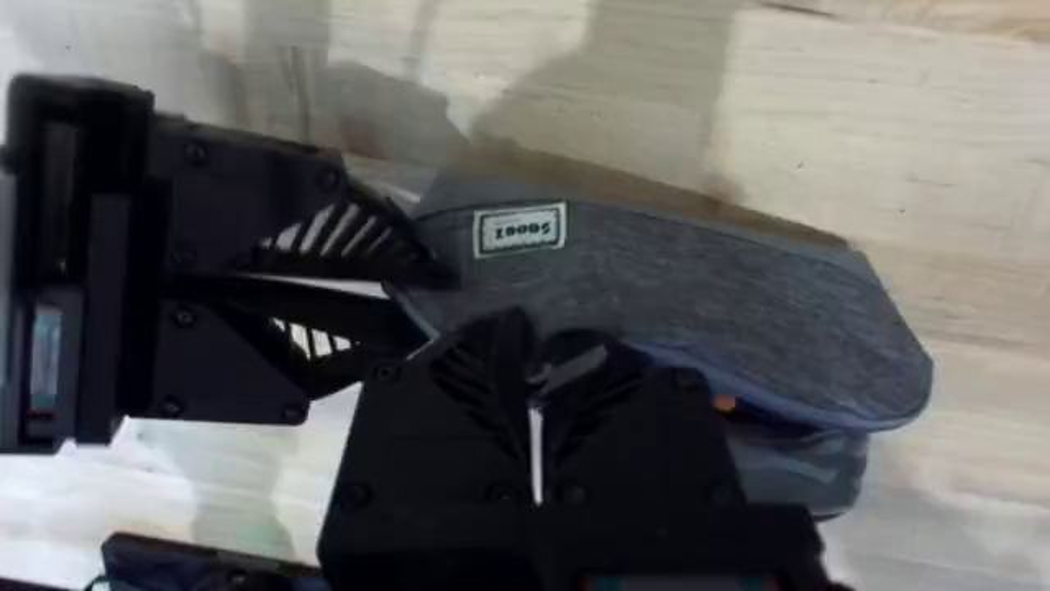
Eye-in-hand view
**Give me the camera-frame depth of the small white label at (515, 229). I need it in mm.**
~234 millimetres.

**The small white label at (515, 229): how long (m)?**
~0.035 metres.

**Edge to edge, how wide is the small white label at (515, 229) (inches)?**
~0.7 inches.

